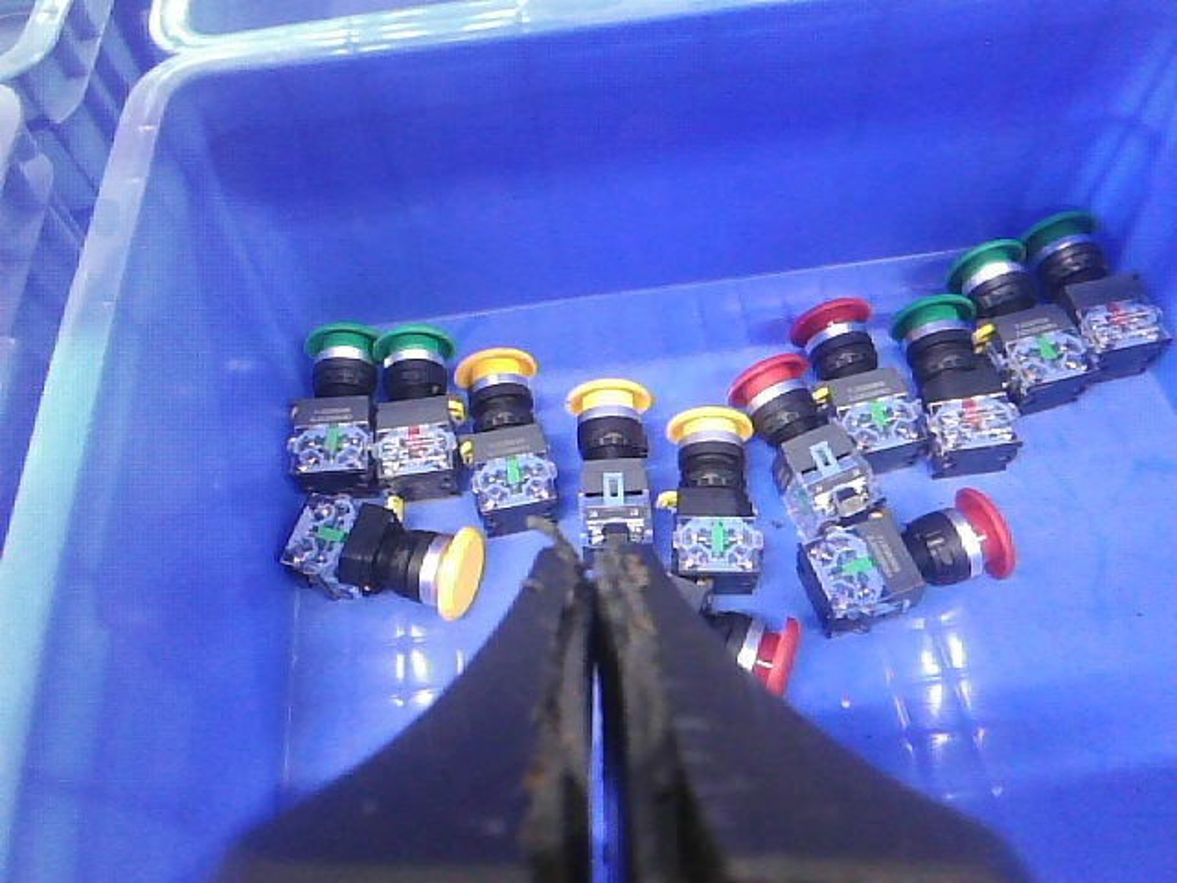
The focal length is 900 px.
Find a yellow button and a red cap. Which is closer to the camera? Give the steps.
Yellow button: pixel (464, 560), depth ≈ 36.3 cm
Red cap: pixel (835, 311), depth ≈ 41.0 cm
Depths: 36.3 < 41.0
Answer: yellow button
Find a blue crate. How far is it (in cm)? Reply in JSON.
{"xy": [622, 201], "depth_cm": 40.8}
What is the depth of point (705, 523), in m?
0.368
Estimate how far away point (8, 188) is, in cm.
32.1
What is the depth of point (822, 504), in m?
0.367
